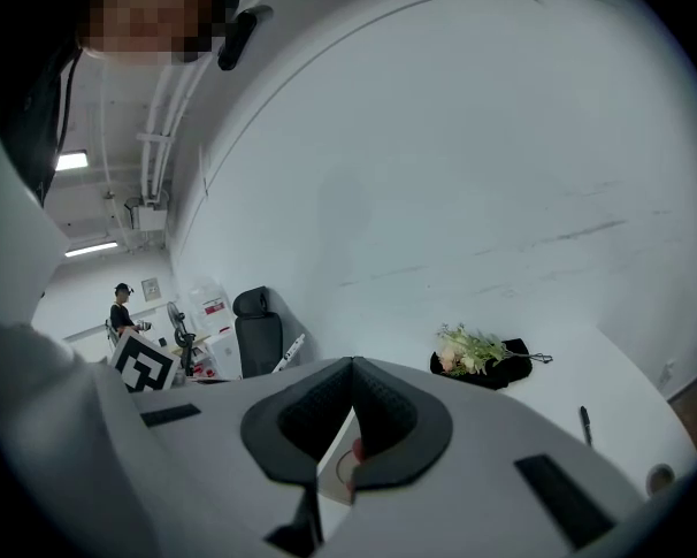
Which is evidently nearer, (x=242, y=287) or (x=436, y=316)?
(x=436, y=316)

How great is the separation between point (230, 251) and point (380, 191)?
117.3 cm

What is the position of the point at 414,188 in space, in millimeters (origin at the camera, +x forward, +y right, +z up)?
(467, 200, 274)

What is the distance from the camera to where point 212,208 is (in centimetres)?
122.7

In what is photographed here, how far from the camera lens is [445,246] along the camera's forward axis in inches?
18.24

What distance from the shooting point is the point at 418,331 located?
566 mm

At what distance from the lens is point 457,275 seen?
1.521 ft

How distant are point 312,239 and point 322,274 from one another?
0.153 m

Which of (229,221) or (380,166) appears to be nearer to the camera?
(380,166)

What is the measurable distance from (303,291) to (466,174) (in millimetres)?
783

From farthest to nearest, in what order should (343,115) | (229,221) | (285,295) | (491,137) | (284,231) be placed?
(229,221)
(285,295)
(284,231)
(343,115)
(491,137)

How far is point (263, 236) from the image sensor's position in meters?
0.889

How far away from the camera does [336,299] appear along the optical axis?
0.721 meters

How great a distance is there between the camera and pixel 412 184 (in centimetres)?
46.7

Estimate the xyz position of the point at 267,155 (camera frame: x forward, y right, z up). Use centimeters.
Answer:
(75.0, -43.2, 64.6)

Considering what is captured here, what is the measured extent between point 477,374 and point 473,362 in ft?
0.109

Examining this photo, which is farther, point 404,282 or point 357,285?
point 357,285

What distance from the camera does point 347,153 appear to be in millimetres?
543

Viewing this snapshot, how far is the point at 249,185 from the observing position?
2.885ft

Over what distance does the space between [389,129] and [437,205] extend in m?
0.303

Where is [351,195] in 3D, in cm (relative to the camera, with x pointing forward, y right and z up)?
(57.7, 0.9, 29.8)

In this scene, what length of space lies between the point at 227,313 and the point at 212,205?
973 millimetres

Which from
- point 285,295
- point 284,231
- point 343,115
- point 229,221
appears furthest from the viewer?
point 229,221
